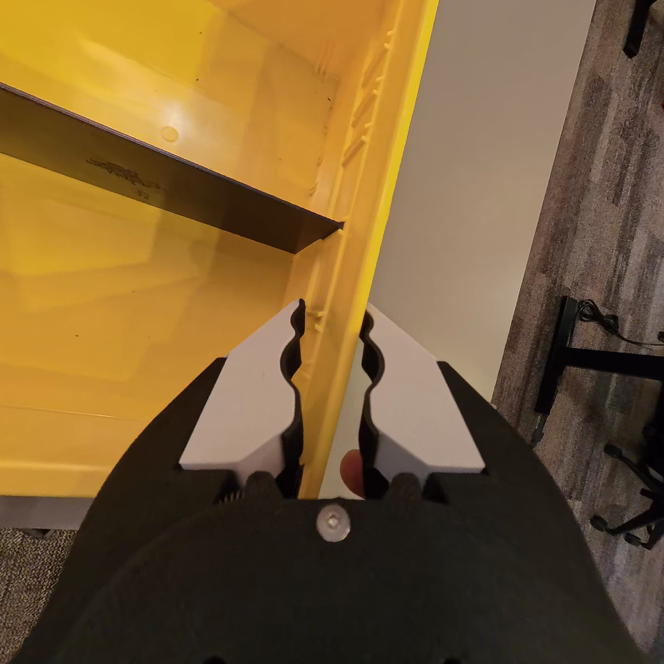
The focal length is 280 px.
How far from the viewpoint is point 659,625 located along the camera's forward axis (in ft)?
6.01

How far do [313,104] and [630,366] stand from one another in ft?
4.71

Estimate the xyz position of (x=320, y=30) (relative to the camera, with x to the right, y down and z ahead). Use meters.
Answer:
(-0.007, -0.191, 0.176)

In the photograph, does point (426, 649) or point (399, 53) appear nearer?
point (426, 649)

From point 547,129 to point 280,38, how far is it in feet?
0.87

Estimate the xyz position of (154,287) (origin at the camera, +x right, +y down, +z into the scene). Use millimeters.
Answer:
(-109, -27, 171)

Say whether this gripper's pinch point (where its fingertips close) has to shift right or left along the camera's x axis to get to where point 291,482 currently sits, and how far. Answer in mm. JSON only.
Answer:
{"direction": "left", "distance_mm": 18}

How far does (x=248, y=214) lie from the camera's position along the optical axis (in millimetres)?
150

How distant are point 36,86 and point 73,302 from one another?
0.375 feet

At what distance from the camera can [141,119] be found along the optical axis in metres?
0.16

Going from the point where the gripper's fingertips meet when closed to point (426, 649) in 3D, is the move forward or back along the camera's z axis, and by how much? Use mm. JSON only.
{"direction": "back", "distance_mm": 115}

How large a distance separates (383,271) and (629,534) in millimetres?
2405

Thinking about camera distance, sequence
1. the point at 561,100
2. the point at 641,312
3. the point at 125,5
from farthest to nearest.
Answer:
the point at 641,312, the point at 561,100, the point at 125,5

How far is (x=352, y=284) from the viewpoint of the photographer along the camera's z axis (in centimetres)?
11.9

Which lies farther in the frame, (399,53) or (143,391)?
(143,391)

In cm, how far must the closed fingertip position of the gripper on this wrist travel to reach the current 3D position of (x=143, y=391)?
12.8

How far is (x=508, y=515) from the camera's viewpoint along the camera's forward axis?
5.5 centimetres

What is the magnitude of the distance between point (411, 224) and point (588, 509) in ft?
6.86

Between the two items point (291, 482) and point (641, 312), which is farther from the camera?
point (641, 312)

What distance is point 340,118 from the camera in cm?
18.5

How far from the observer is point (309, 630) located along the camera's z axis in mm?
39

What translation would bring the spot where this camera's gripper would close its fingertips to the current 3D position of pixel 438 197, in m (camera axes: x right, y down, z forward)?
(0.091, -0.100, 0.086)

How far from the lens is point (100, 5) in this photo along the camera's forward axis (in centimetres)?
15.5

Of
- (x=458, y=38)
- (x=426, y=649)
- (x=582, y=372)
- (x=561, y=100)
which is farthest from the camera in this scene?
(x=582, y=372)

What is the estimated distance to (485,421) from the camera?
0.241 ft

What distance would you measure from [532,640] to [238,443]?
60 mm

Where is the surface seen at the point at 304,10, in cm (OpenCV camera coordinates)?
(-1.6, -19.4, 16.8)
